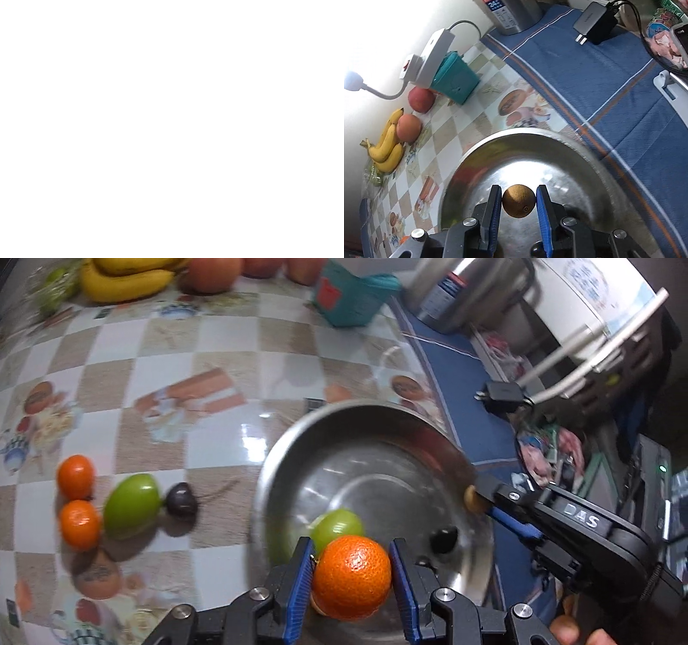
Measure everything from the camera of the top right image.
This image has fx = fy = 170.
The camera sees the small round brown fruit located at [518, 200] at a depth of 0.118 m.
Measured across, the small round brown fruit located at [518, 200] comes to 0.025 m.
